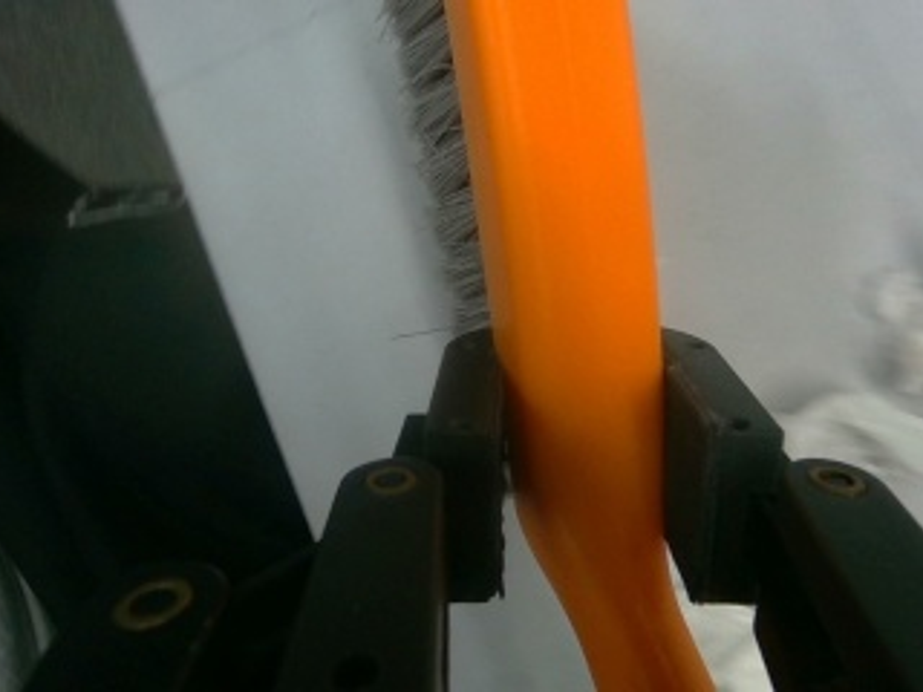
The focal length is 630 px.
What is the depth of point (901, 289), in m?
0.17
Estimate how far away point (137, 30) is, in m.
0.20
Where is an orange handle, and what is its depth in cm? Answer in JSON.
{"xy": [543, 50], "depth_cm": 8.0}
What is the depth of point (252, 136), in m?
0.19
